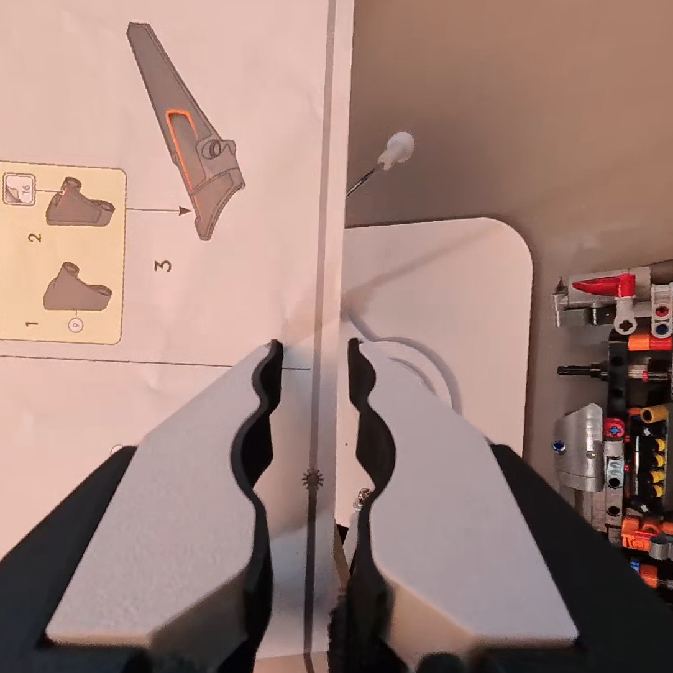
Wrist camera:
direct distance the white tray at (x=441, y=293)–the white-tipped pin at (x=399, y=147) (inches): 5.1
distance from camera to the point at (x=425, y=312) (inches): 12.4
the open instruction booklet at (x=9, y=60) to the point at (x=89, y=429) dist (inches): 4.3
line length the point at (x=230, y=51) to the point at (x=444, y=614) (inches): 6.3
